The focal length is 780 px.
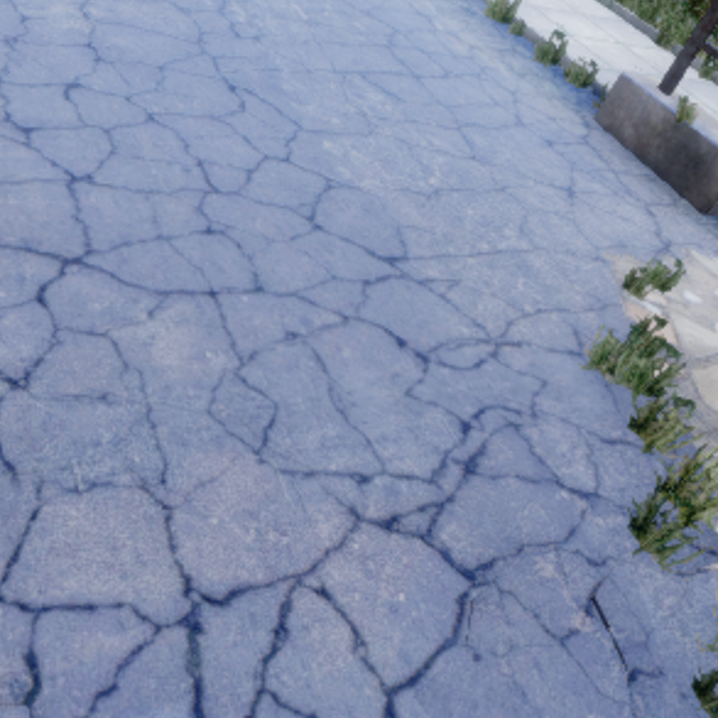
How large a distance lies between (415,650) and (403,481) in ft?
2.82

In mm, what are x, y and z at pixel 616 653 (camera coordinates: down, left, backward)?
(1256, -1097, -3867)

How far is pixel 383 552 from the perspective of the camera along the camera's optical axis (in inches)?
151

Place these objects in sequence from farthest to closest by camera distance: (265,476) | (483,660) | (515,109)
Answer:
1. (515,109)
2. (265,476)
3. (483,660)

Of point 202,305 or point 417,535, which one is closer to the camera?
point 417,535

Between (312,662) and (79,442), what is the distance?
1382mm

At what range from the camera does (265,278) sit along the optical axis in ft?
16.0

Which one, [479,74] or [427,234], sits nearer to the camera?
[427,234]

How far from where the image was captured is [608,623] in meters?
4.02

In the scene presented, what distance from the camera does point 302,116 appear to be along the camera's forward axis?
6603mm

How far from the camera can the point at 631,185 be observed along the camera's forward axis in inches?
311

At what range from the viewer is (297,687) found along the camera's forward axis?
3241mm

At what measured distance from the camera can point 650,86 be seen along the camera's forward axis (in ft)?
27.6

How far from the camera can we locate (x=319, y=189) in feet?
19.2

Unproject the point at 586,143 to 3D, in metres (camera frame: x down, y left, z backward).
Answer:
(-2.30, -2.33, -8.31)

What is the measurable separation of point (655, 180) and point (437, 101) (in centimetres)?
234

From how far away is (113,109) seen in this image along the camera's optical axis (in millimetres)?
5641

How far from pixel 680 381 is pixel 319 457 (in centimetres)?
281

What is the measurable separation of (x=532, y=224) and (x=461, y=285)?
4.52 ft

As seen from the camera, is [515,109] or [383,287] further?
[515,109]

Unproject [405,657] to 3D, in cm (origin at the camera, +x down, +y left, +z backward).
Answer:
(120, -16, -351)

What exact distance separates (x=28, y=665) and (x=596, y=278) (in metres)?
4.92

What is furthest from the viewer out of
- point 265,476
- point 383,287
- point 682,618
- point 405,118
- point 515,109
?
point 515,109
